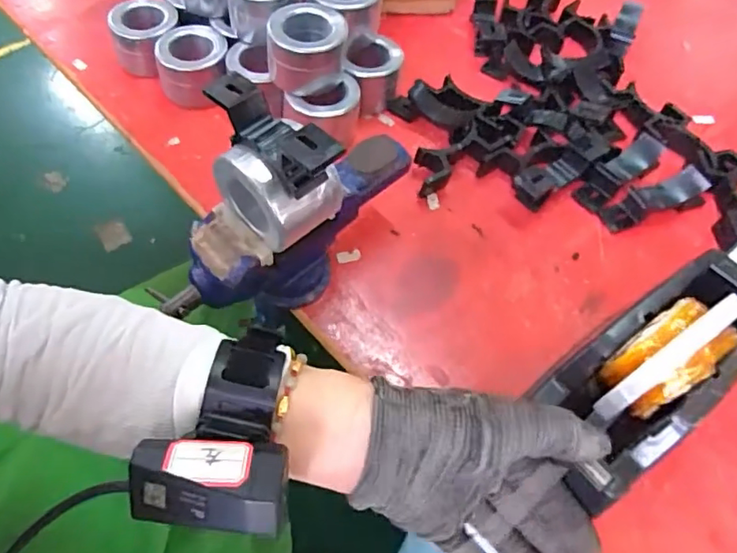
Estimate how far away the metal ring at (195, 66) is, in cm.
56.8
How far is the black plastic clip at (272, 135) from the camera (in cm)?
32.8
